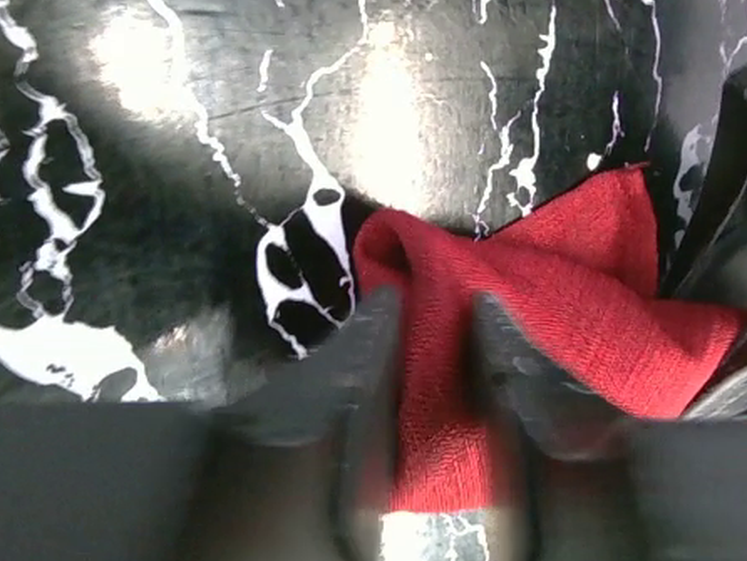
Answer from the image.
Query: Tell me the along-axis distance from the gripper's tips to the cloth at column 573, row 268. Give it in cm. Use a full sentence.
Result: The forward distance from the fingertips along the gripper's pointing direction to the cloth at column 573, row 268 is 3.2 cm.
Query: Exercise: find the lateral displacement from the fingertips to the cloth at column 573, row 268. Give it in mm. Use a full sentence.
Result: The left/right gap between the gripper fingers and the cloth at column 573, row 268 measures 39 mm right.
